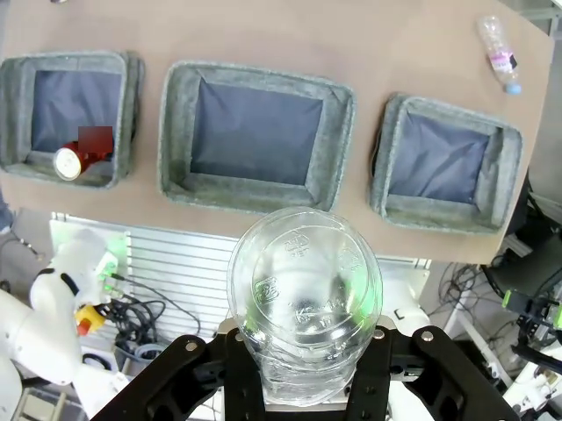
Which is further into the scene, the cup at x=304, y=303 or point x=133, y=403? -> The cup at x=304, y=303.
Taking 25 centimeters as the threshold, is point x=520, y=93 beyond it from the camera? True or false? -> True.
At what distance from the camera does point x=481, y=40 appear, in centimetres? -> ~47.8 centimeters.
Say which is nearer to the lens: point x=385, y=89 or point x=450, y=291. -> Point x=385, y=89.
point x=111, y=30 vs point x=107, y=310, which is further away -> Point x=107, y=310.
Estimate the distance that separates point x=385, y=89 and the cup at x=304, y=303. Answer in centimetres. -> ~51.7 centimeters.
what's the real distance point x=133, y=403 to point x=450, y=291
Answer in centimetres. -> ~215.6 centimeters.
